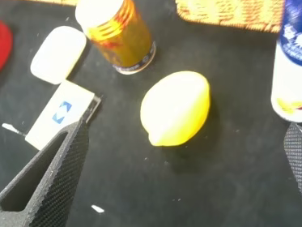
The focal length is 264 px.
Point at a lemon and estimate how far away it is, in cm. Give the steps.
Position in the image: (175, 108)
Endpoints: (175, 72), (175, 145)
Size in the image = 145 − 72 = 73 px
Real size ≈ 7.7 cm
Depth = focal length × real size ÷ size in the image = 264 × 7.7 ÷ 73 = 27.8 cm
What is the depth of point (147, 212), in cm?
28.7
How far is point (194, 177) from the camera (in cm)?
28.1
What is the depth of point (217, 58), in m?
0.32
